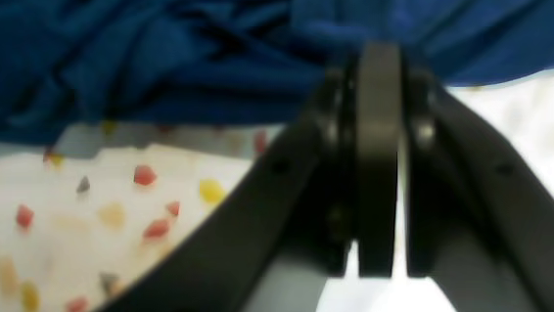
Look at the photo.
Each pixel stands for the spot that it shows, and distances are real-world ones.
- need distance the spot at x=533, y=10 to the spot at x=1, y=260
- Around 255 millimeters.
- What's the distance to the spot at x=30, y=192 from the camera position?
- I'd say 258 millimeters.
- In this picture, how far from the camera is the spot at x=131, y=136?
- Its depth is about 249 millimeters.
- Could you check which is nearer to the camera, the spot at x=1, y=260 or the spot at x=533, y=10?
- The spot at x=533, y=10 is the nearer one.
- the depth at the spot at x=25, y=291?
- It's about 264 millimeters away.
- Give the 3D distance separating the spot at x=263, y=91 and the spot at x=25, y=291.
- It's about 137 millimeters.
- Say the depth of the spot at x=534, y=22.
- It's about 212 millimeters away.
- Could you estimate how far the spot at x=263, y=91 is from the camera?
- Estimated at 229 millimeters.
